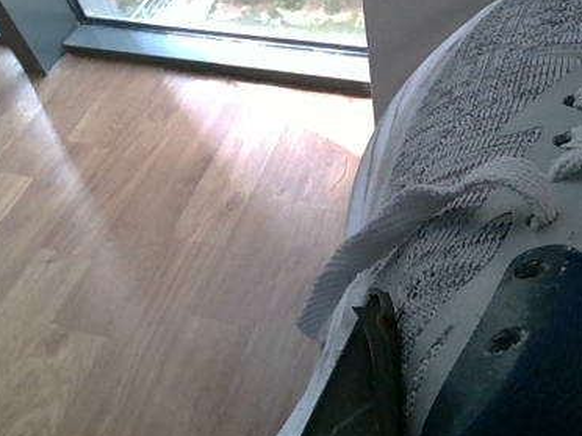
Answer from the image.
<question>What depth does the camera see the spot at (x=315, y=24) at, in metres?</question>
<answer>~1.33 m.</answer>
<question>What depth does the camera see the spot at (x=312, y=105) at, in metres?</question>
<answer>~1.26 m.</answer>
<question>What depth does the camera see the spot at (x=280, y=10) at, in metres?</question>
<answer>~1.34 m.</answer>
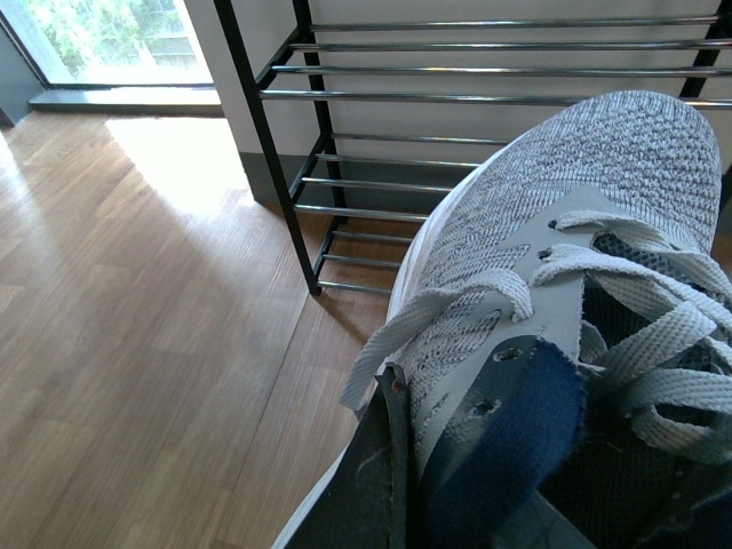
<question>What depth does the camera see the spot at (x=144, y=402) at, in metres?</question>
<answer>~0.69 m.</answer>
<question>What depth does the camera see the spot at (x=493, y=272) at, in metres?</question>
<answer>~0.10 m.</answer>
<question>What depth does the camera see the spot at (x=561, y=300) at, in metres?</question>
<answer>~0.09 m.</answer>
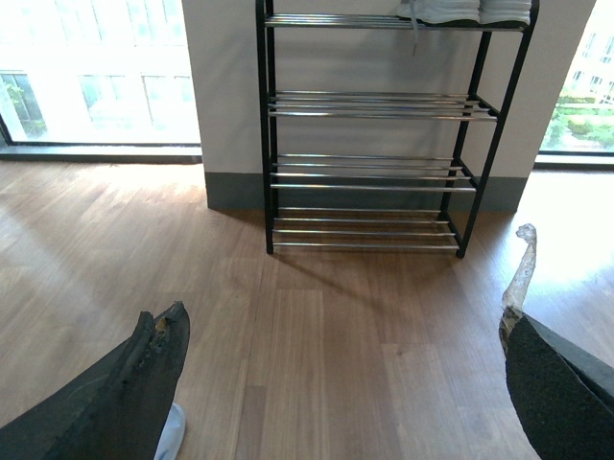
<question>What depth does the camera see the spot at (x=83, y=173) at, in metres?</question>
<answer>~1.34 m.</answer>
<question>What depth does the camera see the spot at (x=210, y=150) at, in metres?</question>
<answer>~1.07 m.</answer>
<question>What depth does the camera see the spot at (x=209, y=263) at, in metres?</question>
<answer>~0.92 m.</answer>
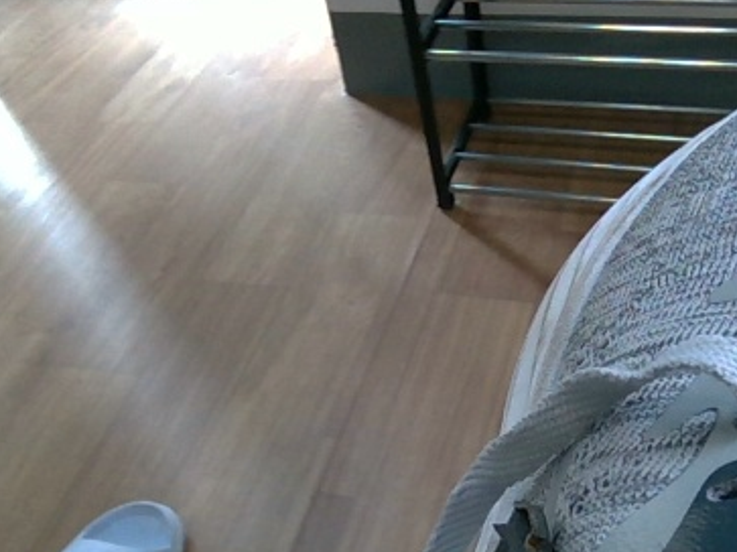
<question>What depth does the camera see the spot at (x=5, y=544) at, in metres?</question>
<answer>~0.72 m.</answer>
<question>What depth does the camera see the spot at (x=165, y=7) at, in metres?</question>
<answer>~1.50 m.</answer>
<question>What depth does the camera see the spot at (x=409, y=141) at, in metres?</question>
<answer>~1.05 m.</answer>
